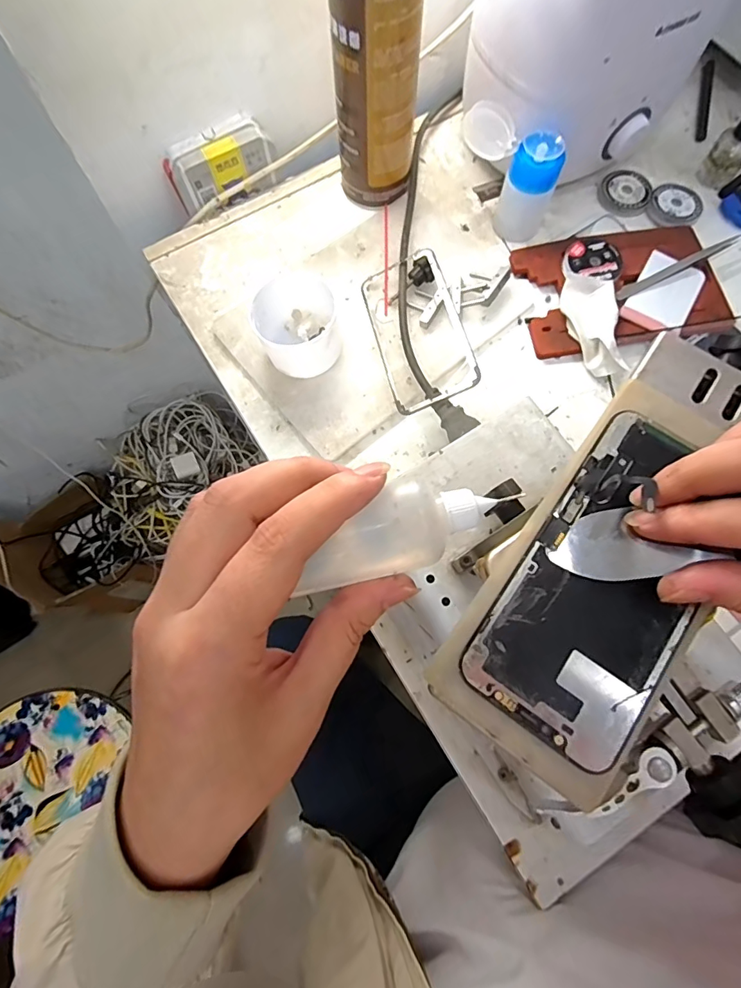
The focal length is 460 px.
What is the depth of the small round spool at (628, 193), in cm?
44.0
